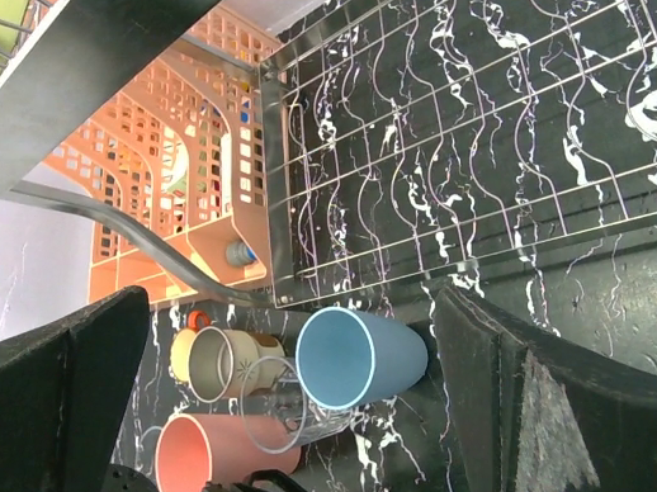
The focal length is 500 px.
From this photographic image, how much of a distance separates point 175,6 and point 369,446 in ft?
1.424

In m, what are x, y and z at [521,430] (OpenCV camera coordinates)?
(0.036, 0.034, 0.092)

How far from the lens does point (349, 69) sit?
22.42 inches

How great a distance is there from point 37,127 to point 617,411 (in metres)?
0.197

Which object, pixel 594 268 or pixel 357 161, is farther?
pixel 357 161

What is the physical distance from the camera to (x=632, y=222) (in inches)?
14.25

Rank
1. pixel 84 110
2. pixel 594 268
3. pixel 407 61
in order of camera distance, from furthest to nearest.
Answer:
pixel 407 61
pixel 594 268
pixel 84 110

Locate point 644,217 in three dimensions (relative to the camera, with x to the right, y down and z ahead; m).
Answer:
(0.226, -0.020, 0.357)

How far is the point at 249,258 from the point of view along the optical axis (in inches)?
23.41

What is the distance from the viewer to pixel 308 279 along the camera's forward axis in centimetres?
55.9

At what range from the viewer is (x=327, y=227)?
553 mm

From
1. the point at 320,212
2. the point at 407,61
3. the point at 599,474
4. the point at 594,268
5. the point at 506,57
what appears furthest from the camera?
the point at 320,212

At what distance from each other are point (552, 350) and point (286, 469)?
476 mm

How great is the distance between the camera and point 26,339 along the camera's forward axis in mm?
96

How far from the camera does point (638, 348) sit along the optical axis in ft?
1.143

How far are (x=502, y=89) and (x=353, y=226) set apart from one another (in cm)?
19.5

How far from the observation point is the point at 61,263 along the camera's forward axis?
0.898 metres

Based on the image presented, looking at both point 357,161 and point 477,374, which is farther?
point 357,161

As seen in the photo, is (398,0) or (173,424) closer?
(173,424)

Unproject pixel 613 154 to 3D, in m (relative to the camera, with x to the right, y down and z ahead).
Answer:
(0.215, -0.070, 0.377)

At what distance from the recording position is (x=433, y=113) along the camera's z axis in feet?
1.599

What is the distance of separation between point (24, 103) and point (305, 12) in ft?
1.765
